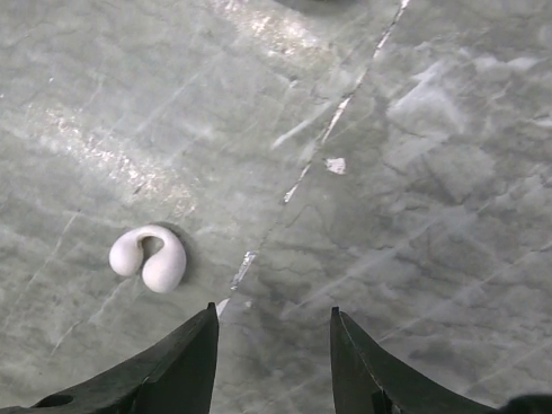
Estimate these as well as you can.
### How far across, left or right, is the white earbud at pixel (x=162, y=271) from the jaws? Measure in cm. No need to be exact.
left 4

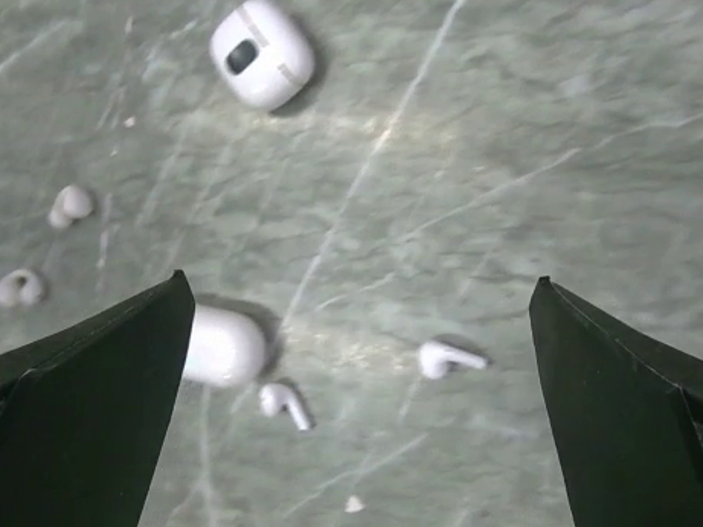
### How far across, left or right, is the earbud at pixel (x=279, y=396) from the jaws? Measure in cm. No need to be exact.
left 5

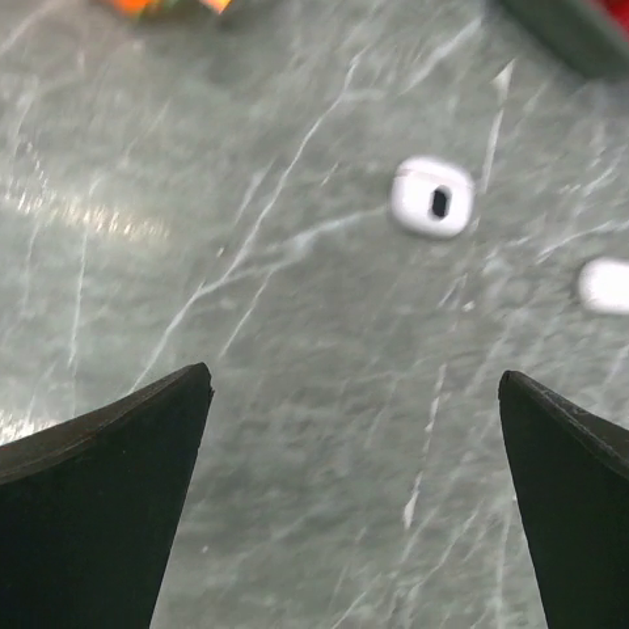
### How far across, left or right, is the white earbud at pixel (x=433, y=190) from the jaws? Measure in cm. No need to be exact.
right 4

